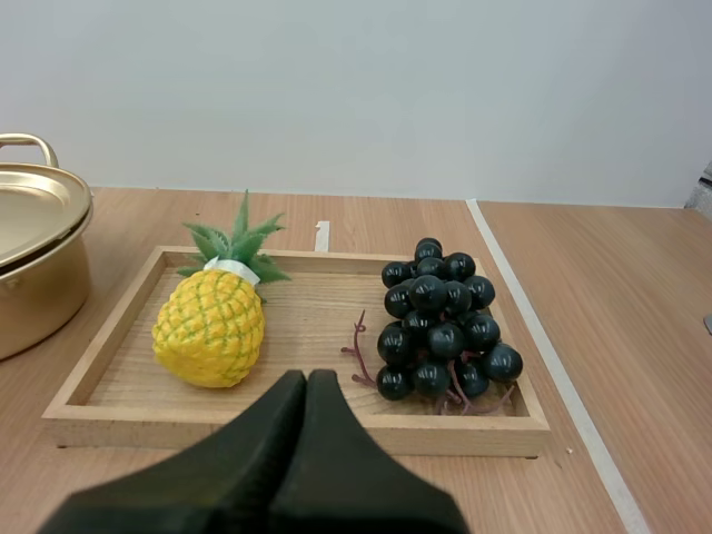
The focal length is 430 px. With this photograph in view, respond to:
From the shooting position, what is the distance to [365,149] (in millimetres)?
458

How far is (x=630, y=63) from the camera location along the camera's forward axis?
41.4 cm

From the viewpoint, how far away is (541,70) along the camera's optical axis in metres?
0.416

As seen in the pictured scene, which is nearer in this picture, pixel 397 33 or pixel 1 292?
pixel 1 292

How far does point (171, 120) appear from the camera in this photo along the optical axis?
435 millimetres

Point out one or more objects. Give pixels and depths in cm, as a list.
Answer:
- grapes (442,318): 24.1 cm

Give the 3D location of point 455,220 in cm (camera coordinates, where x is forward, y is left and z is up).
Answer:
(45.5, -10.2, 5.3)

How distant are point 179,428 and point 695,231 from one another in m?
0.531

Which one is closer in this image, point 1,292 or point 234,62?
point 1,292

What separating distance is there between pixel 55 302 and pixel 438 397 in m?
0.249

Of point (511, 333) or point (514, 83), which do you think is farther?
point (514, 83)

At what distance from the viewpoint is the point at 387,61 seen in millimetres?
407

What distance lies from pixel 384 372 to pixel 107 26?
1.289 feet

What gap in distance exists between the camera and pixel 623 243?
0.437m

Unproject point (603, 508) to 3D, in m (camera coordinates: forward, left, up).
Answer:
(0.217, -0.125, -0.121)

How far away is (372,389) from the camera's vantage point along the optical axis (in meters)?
0.262

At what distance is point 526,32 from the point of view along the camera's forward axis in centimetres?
39.5

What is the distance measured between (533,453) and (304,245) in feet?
0.827
